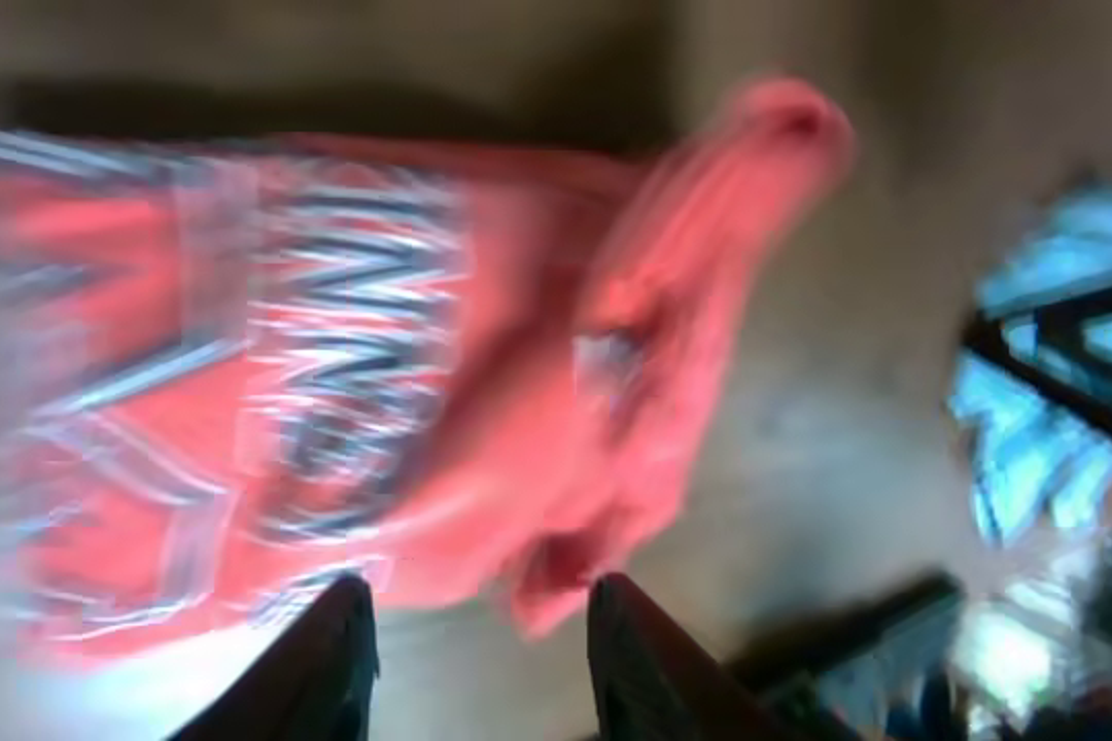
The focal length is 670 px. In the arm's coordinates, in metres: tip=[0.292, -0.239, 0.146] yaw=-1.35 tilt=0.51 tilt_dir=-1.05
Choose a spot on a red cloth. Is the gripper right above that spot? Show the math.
Red cloth: at (365, 346)
Where the gripper would land: (302, 391)
Error right in the image ≈ 0.017 m
Error up in the image ≈ 0.012 m
Image right, in the arm's axes = (cos(yaw), sin(yaw)) = (cos(-1.35), sin(-1.35)) = (0.219, -0.976)
Image up, in the arm's axes = (-sin(yaw), cos(yaw)) = (0.976, 0.219)
Move = error right × image right + error up × image up = 0.017 × (0.219, -0.976) + 0.012 × (0.976, 0.219) = (0.015, -0.014) m
Goal = tip + move = (0.292, -0.239) + (0.015, -0.014) = (0.307, -0.253) m
Length of the move = √(0.015² + (-0.014)²) = 0.021 m
Lined up (within 0.02 m)? 0.021 ≥ 0.02, so no
